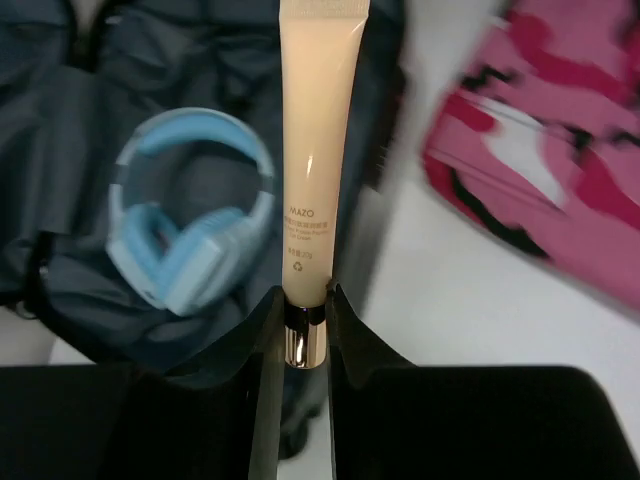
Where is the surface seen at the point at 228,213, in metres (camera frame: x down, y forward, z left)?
(-0.028, 0.377, 0.089)

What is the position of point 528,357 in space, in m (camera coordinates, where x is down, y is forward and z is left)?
(0.095, 0.325, -0.172)

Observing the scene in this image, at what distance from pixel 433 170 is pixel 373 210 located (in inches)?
2.47

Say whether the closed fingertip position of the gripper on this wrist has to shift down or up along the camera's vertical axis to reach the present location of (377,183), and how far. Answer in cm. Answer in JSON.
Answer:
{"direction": "up", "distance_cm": 6.8}

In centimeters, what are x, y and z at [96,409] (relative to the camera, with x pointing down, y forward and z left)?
(1.3, 3.1, 1.8)

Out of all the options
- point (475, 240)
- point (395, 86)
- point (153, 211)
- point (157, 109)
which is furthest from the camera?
point (157, 109)

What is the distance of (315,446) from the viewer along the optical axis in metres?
0.402

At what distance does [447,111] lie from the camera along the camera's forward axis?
1.116 feet

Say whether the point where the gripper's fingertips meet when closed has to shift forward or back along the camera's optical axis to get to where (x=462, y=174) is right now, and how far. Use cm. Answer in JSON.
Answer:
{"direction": "forward", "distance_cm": 18.1}

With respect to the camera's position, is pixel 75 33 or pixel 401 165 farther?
pixel 75 33

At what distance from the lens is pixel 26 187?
50.8cm

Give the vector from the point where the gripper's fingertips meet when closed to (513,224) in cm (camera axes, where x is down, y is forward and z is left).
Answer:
(-3.4, 16.5, -15.9)

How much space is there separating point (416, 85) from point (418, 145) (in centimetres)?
6.4

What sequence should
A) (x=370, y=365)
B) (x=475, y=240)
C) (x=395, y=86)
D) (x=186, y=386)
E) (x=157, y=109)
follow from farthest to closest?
(x=157, y=109) → (x=475, y=240) → (x=395, y=86) → (x=370, y=365) → (x=186, y=386)

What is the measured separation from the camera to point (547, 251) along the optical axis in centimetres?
30.1

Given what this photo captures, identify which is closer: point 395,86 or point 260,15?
point 395,86

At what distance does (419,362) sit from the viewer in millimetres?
365

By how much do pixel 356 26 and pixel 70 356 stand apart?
0.688 metres

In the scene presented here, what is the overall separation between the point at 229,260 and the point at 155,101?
1.002 feet

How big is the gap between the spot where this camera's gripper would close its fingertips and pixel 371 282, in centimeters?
25.3

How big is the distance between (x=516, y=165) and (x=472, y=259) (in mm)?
90

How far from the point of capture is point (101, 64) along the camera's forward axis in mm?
495

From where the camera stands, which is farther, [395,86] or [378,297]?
[378,297]

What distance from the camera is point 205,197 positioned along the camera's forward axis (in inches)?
19.46

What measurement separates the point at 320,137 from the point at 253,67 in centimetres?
37.2

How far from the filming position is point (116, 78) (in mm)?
506

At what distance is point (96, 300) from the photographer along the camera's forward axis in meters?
0.485
